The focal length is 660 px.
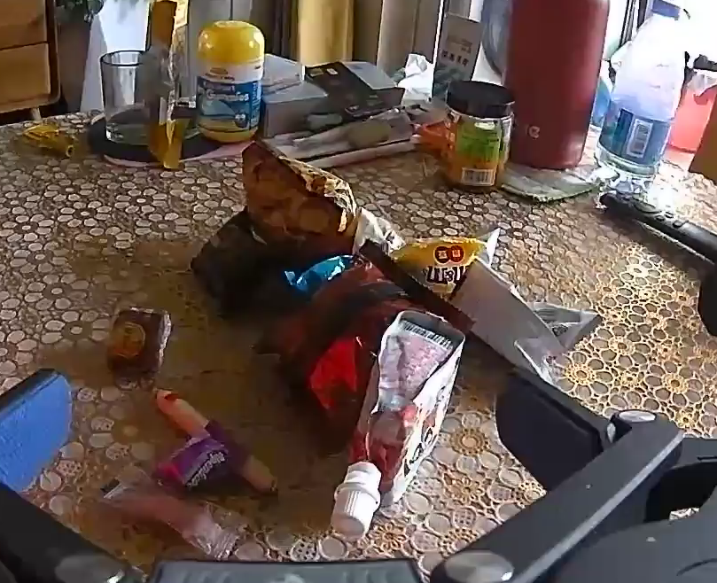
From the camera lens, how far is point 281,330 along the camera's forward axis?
1.124 ft

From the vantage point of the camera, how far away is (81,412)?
0.319 m

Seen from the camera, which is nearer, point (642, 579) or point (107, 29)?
point (642, 579)

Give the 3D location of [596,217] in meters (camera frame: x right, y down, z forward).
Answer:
(0.213, -0.061, 0.563)

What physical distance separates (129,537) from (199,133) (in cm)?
43.9

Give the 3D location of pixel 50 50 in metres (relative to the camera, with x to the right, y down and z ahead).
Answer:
(-0.763, -0.592, 1.448)

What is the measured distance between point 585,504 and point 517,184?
540 millimetres

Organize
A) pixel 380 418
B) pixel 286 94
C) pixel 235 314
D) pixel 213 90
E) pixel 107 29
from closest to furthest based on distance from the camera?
pixel 380 418
pixel 235 314
pixel 213 90
pixel 286 94
pixel 107 29

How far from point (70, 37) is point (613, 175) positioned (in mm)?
1399

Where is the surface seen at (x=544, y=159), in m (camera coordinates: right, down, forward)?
(0.184, -0.124, 0.624)

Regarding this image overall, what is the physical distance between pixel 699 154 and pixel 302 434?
85.0 cm

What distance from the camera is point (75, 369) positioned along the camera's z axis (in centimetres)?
34.4

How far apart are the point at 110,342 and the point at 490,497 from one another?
0.688 feet

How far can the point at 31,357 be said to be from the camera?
34.4cm

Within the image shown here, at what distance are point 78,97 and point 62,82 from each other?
0.200 feet

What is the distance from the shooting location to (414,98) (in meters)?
0.696

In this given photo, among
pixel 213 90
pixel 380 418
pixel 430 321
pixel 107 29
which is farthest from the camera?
pixel 107 29

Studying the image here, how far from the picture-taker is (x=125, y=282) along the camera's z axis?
0.415 meters

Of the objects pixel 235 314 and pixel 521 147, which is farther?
pixel 521 147

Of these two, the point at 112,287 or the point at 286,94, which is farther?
the point at 286,94

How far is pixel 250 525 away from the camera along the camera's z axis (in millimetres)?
279

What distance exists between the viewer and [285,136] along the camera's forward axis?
0.616 m

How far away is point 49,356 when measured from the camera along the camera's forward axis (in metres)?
0.348
